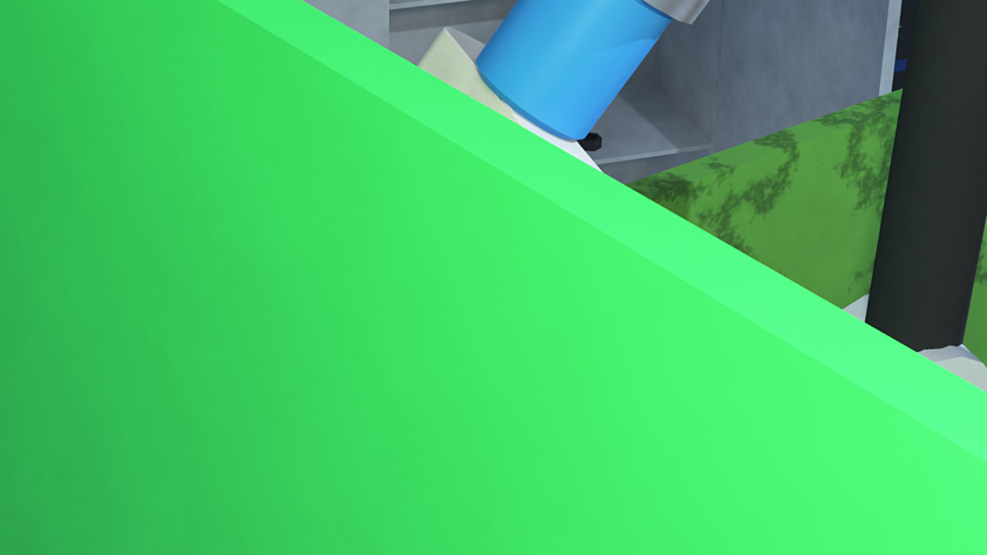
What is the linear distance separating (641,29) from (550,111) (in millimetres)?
47

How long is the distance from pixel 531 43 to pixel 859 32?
1.58 metres

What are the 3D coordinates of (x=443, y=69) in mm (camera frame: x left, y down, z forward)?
(20, -84, 913)

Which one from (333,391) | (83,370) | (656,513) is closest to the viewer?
(656,513)

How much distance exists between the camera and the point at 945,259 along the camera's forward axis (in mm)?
1203

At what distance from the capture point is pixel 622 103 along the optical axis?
2.96 meters

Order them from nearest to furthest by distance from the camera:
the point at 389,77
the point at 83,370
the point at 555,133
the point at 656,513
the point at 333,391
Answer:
the point at 656,513, the point at 389,77, the point at 333,391, the point at 83,370, the point at 555,133

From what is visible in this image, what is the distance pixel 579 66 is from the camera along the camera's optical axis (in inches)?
34.13

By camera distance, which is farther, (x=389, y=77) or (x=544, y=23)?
(x=544, y=23)

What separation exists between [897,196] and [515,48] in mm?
390

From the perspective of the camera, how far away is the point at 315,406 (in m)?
0.68

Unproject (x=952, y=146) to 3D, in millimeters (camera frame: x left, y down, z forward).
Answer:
(-237, -67, 1171)

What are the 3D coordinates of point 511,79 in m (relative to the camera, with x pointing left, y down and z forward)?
(-0.007, -0.076, 0.872)

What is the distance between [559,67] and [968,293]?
0.43 meters

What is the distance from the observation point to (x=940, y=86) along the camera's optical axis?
1159 millimetres

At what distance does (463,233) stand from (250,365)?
0.476ft

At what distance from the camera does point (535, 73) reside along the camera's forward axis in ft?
2.85

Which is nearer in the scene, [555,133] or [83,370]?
[83,370]

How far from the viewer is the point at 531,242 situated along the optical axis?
565mm

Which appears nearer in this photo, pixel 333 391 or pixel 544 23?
pixel 333 391

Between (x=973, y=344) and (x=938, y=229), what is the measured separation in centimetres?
35.6

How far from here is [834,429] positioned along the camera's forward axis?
492 mm

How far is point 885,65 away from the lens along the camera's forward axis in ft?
7.74
